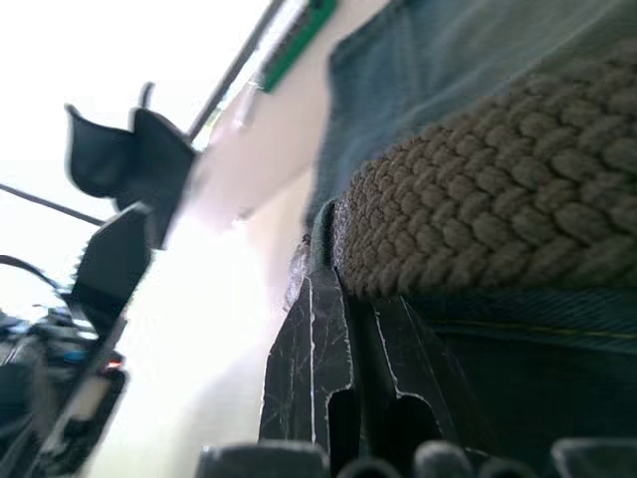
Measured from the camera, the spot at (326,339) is 0.063 meters away.
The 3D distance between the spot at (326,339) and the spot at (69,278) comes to 0.154 meters.
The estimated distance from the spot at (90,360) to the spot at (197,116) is 0.964 meters.
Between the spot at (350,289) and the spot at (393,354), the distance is 0.016 meters.
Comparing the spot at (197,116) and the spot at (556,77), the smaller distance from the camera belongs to the spot at (556,77).
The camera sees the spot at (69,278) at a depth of 0.170 meters.
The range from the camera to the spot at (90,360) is 0.168 meters.
